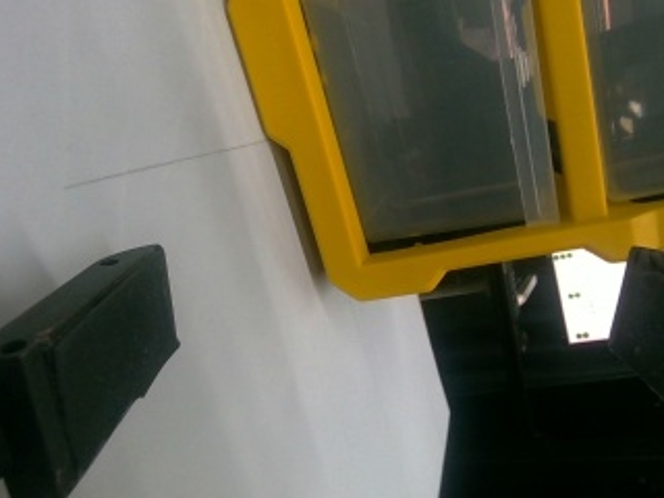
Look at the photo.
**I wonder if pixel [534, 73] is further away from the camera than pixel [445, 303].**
no

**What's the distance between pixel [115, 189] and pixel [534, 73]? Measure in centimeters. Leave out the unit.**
13.2

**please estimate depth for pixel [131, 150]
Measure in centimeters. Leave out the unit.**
11.9

